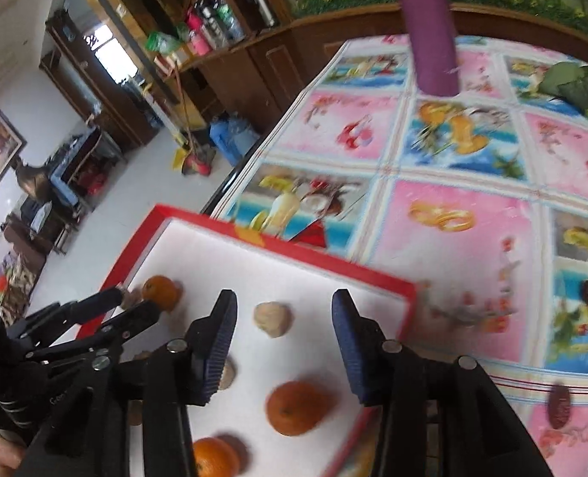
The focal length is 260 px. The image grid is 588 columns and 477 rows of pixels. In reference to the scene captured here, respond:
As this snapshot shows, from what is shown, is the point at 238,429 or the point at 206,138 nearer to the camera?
the point at 238,429

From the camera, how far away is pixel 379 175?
22.4 cm

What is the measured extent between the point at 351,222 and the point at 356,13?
112.8 cm

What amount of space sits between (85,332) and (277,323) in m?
0.219

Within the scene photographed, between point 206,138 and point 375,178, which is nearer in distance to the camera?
point 375,178

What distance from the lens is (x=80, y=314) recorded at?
15.8 cm

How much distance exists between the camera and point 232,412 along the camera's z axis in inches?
5.71

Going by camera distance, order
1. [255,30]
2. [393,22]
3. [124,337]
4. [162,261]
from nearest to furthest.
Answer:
[124,337] → [162,261] → [393,22] → [255,30]

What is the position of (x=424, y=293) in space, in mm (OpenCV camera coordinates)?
(86, 36, 156)

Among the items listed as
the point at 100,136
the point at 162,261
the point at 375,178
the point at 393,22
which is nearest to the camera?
the point at 375,178

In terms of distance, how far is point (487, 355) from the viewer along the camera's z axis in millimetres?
116

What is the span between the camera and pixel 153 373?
62 mm

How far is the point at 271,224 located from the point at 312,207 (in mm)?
39

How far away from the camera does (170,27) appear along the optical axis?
1.304m

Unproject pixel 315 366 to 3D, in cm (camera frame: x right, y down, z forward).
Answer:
(1.4, 8.0, 14.9)

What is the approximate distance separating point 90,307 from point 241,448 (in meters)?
0.163

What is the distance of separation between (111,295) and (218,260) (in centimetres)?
10.5

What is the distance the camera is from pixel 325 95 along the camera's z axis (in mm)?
324

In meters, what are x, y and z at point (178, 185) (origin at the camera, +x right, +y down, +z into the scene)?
(-0.930, -0.427, 1.950)

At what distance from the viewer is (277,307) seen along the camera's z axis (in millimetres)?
167

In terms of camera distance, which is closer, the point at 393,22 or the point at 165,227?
the point at 165,227

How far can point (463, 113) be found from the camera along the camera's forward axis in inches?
8.95

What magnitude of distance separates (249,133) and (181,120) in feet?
2.771
